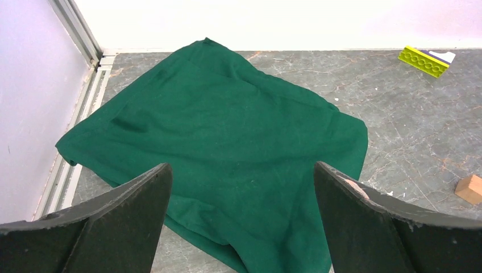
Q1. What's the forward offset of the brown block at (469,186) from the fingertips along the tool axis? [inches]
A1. 3.9 in

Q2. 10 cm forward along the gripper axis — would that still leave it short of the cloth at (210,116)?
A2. yes

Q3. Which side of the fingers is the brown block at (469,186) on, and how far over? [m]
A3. 0.350 m right

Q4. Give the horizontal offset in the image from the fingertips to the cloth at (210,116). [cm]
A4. 5.3 cm left

